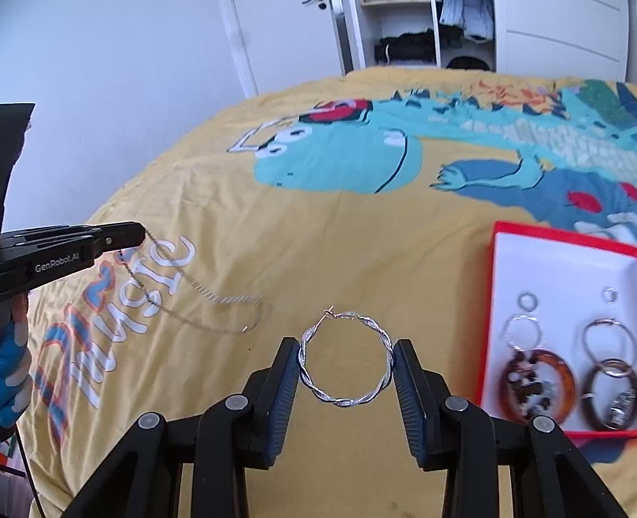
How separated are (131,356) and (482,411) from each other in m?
0.373

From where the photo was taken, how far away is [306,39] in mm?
1602

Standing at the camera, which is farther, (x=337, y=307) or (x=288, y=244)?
(x=288, y=244)

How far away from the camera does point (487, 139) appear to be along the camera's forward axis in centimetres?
46.2

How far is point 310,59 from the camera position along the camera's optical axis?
5.640 feet

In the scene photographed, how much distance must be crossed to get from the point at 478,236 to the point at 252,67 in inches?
93.55

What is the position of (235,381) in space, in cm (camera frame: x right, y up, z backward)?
(-8.2, -11.7, -26.4)

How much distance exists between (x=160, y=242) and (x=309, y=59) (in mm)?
1848

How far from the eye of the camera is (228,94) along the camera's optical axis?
2.037 metres

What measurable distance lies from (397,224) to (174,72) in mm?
1997

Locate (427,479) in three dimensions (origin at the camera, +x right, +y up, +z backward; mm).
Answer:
(76, -161, -163)

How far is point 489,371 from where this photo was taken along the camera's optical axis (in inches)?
8.17

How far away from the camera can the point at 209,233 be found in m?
0.441

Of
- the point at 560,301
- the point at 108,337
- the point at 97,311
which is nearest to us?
the point at 560,301

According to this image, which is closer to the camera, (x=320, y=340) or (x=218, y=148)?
(x=320, y=340)

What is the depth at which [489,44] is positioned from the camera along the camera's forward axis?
38.72 inches

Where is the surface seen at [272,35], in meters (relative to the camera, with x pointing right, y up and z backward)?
(-0.368, 1.603, -1.688)

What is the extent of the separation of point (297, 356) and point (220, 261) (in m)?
0.309

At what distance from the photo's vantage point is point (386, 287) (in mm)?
297

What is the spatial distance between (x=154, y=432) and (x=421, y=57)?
1.690m

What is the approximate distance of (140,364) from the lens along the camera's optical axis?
293 mm

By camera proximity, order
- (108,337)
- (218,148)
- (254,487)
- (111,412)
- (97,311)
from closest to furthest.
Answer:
(254,487) < (111,412) < (108,337) < (97,311) < (218,148)
